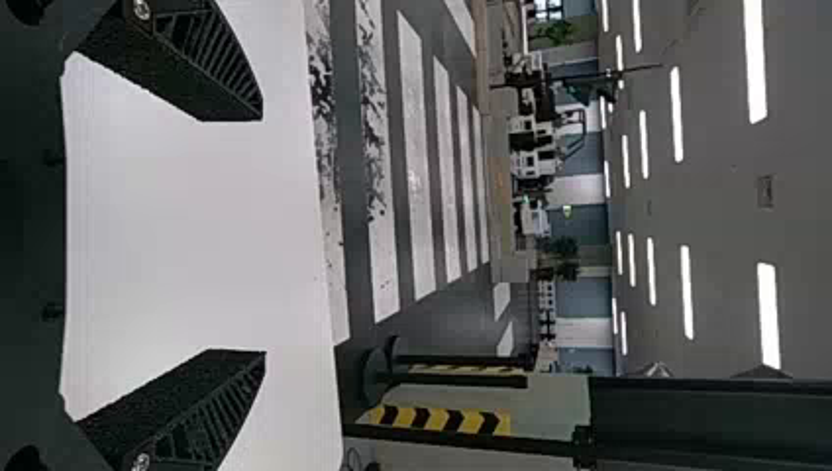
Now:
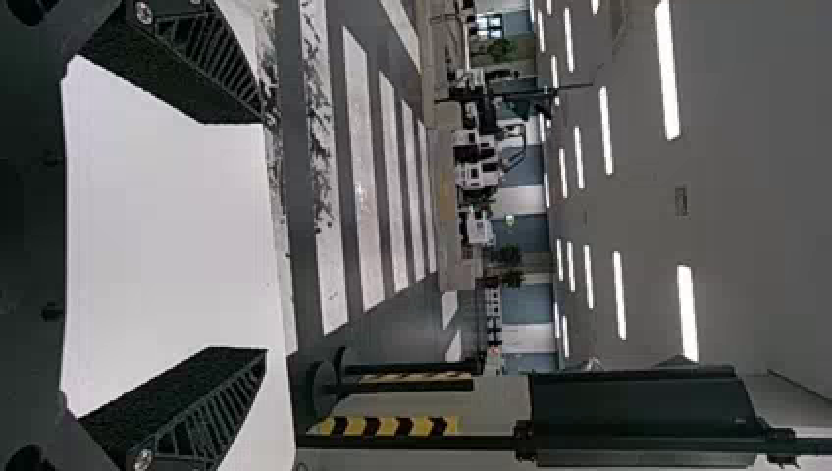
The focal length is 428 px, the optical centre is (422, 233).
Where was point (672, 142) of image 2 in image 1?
[755, 126]
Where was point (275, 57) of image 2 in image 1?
[330, 45]
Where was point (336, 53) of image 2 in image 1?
[390, 39]
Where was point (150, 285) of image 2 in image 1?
[188, 278]
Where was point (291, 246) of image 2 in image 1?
[344, 234]
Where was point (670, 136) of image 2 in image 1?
[753, 119]
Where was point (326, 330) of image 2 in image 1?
[378, 319]
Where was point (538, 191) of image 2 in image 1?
[598, 180]
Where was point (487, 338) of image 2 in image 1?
[540, 331]
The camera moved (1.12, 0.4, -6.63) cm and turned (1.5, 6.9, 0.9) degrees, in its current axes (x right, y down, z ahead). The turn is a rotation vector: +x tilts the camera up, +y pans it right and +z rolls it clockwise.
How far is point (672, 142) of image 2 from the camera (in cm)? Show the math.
Same point in image 1: (755, 126)
Lens distortion: small
Without the rotation = (755, 126) rotated by (-1.5, -6.9, -0.9) degrees = (676, 141)
Parallax in x = 676 - 672 = 4 px, too small to triangulate
Estimated depth ~ 392.7 cm
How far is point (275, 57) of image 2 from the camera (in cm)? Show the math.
Same point in image 1: (330, 45)
Lens distortion: small
Without the rotation = (330, 45) rotated by (-1.5, -6.9, -0.9) degrees = (273, 54)
Parallax in y = 54 - 57 = -3 px, too small to triangulate
Estimated depth ~ 226.5 cm
